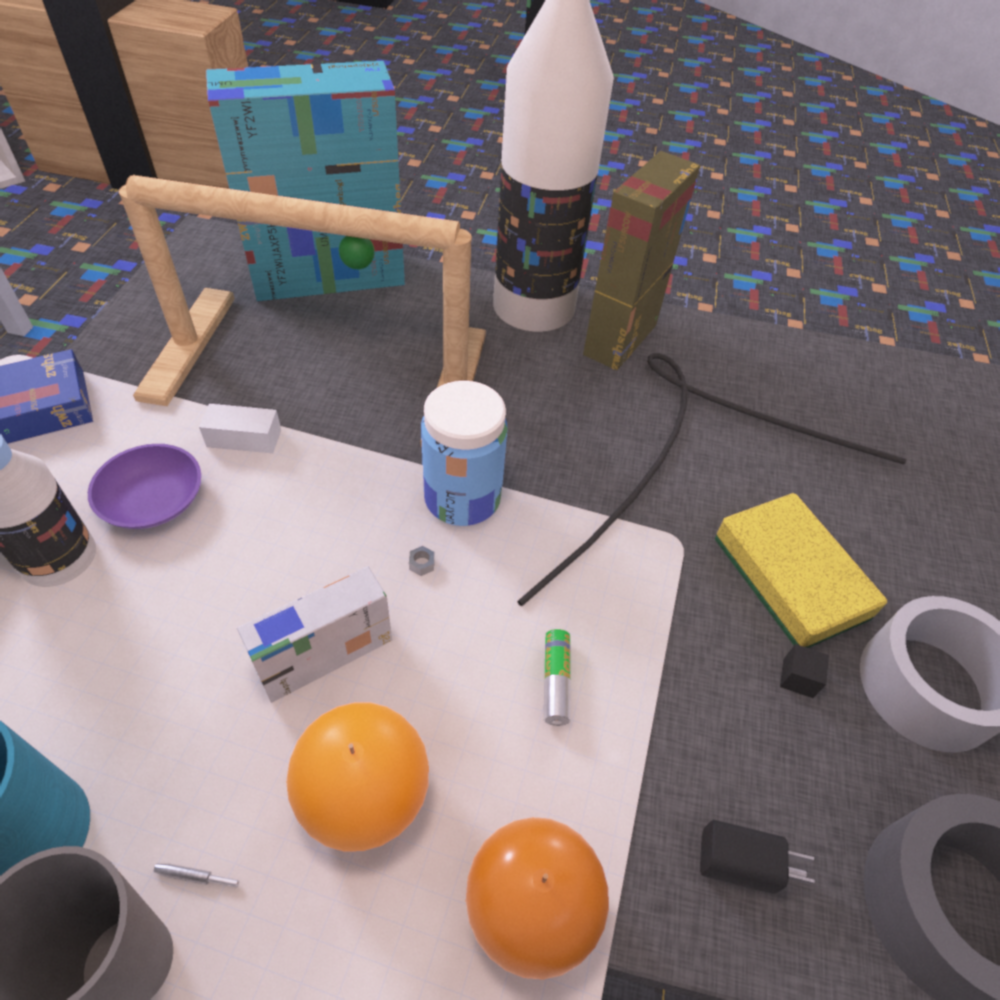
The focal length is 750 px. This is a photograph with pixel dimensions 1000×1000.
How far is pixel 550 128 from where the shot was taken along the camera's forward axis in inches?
23.92

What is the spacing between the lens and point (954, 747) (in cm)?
51.0

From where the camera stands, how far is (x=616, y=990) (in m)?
0.926

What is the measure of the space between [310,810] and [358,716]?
55 mm

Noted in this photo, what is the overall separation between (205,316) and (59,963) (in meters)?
0.550

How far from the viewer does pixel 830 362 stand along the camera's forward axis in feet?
2.515

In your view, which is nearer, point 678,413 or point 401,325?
point 678,413

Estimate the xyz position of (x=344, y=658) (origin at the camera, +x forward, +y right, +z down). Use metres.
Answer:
(0.521, -0.109, 0.111)

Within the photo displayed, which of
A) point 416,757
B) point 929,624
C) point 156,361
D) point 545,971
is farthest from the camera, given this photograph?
point 156,361

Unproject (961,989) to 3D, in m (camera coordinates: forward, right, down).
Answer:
(0.400, 0.247, 0.262)

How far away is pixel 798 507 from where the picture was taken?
23.92 inches

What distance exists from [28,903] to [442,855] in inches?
8.51

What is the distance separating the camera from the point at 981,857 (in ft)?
1.540

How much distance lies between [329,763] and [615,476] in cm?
35.3

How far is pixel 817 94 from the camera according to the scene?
8.405 feet

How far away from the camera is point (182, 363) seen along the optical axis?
69.2 centimetres

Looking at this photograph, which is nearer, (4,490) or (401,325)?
(4,490)
